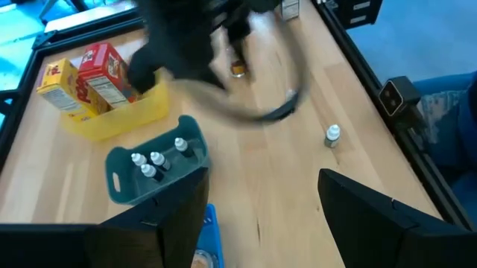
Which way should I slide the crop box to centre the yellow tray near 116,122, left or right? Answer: left
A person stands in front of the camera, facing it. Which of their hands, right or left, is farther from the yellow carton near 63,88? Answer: left
